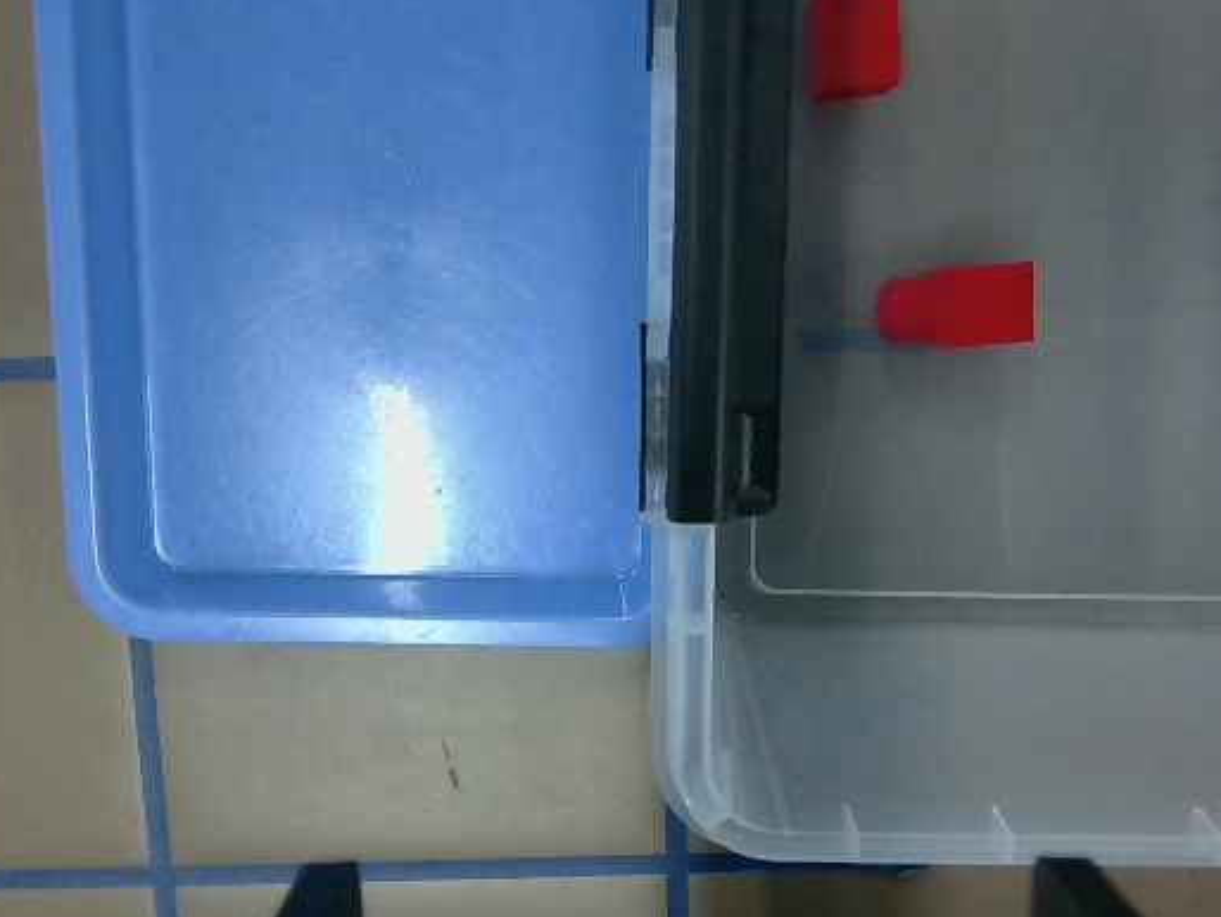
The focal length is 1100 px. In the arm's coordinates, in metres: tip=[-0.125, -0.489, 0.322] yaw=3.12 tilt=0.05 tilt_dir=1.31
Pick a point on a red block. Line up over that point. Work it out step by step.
Red block: at (975, 305)
Spot straight below the gripper: (668, 589)
Gap right in the image ≈ 0.123 m
Gap up in the image ≈ 0.080 m
Image right, in the arm's axes = (cos(yaw), sin(yaw)) = (cos(3.12), sin(3.12)) = (-1.000, 0.022)
Image up, in the arm's axes = (-sin(yaw), cos(yaw)) = (-0.022, -1.000)
Move = gap right * image right + gap up * image up = 0.123 * (-1.000, 0.022) + 0.080 * (-0.022, -1.000) = (-0.125, -0.077) m
Goal = tip + move = (-0.125, -0.489) + (-0.125, -0.077) = (-0.250, -0.566) m
Distance to move = sqrt((-0.125)^2 + (-0.077)^2) = 0.147 m
Lined up before the move (within 0.02 m)? 0.147 >= 0.02, so no
